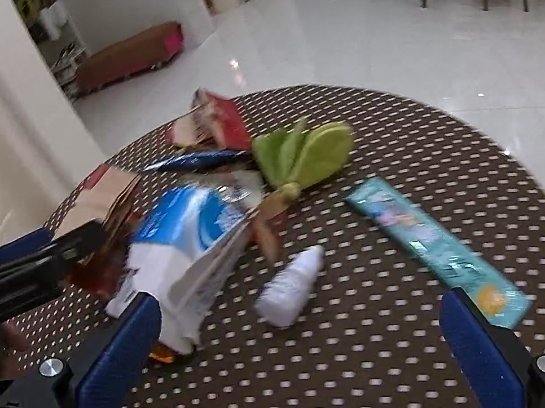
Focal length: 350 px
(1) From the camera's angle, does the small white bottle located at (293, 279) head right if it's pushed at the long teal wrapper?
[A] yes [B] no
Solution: A
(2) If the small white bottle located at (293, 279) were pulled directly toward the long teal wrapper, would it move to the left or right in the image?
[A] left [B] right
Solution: B
